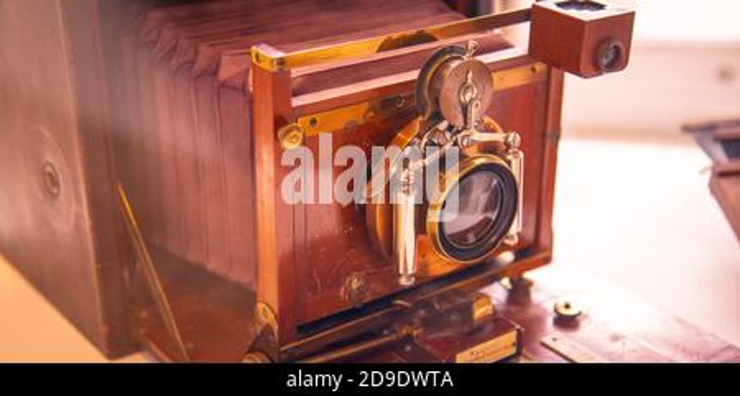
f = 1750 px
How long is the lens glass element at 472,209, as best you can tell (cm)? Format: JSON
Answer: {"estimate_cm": 3.5}
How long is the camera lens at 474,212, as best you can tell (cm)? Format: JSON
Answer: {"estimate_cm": 4.6}
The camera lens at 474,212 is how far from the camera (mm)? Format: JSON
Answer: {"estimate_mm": 752}
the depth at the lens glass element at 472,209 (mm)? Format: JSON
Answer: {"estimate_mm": 749}
